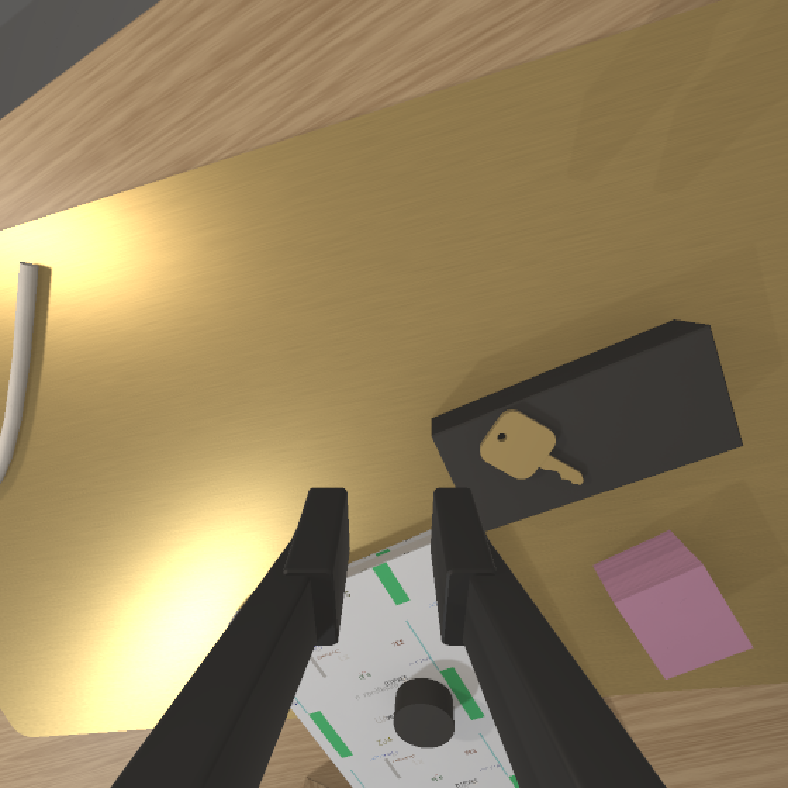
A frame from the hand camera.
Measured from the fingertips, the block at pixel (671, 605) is 15.6 cm away.
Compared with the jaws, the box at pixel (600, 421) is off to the right.
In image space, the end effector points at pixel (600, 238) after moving up.
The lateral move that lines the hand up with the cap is 1.7 cm right.
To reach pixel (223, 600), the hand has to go left.
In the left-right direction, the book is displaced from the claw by 0.8 cm left.
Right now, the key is 7.6 cm from the gripper tips.
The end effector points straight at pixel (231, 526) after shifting 9.0 cm left and 7.9 cm down.
